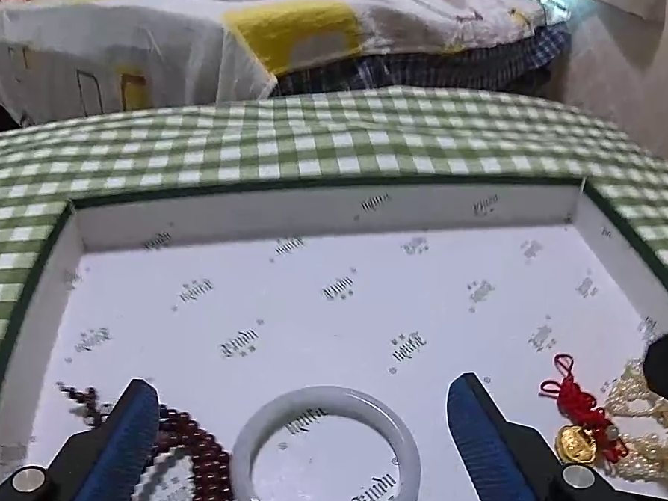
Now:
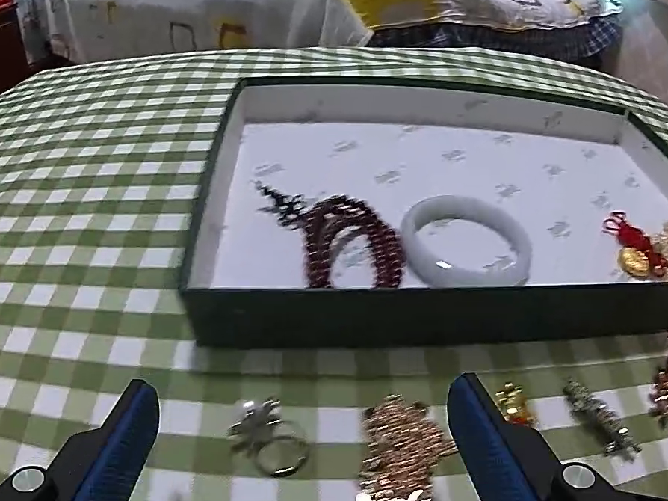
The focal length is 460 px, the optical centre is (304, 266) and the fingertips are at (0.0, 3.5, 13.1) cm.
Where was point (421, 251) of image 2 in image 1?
[256, 500]
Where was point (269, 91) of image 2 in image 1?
[105, 214]
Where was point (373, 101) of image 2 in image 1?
[236, 214]
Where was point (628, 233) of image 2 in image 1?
[574, 400]
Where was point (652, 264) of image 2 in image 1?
[602, 453]
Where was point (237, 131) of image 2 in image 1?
[68, 271]
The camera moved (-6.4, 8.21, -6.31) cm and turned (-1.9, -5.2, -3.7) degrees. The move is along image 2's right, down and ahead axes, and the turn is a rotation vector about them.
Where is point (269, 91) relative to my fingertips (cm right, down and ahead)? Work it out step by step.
Same point in image 1: (105, 214)
Lens distortion: too large to triangulate
Estimated depth ~ 31.4 cm
Right of the camera ~ -2.6 cm
Down from the camera ~ -12.6 cm
From the fingertips = (right, down, depth) - fingertips = (-2.6, -12.6, 31.4) - (0.0, 3.5, 13.1) = (-2.6, -16.1, 18.3) cm
Between the fingers? no
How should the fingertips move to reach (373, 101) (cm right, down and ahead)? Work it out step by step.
Same point in image 1: (236, 214)
Lens distortion: too large to triangulate
Estimated depth ~ 31.9 cm
Right of the camera ~ 5.0 cm
Down from the camera ~ -12.1 cm
From the fingertips = (right, down, depth) - fingertips = (5.0, -12.1, 31.9) - (0.0, 3.5, 13.1) = (5.0, -15.6, 18.8) cm
Between the fingers? no
